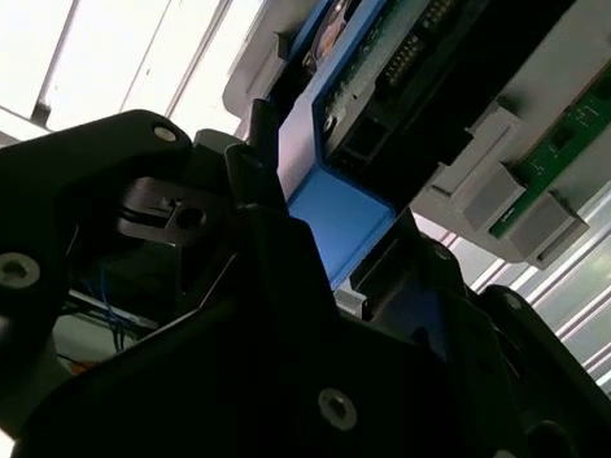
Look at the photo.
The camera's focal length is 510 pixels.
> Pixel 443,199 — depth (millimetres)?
About 281 millimetres
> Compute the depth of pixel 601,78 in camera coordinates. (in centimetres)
About 24.8 centimetres
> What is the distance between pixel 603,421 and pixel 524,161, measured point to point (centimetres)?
About 19.9 centimetres
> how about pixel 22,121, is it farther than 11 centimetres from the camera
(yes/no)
Yes
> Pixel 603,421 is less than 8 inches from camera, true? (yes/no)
Yes
